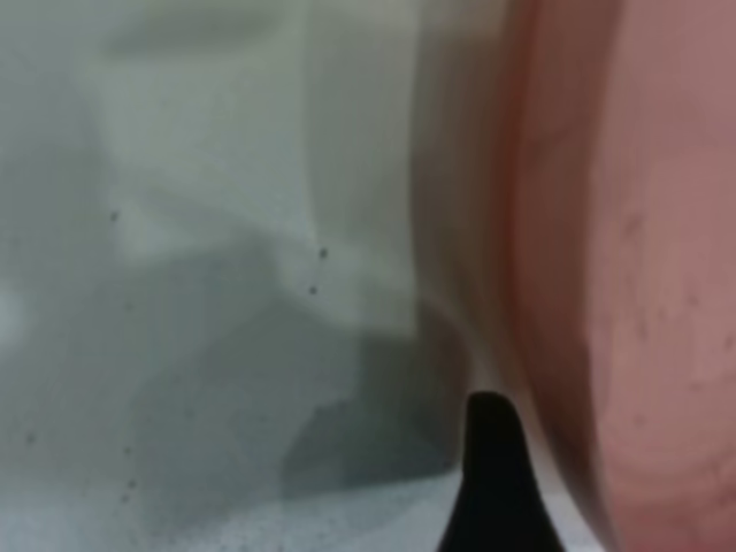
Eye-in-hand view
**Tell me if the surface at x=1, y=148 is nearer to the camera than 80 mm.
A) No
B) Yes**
A

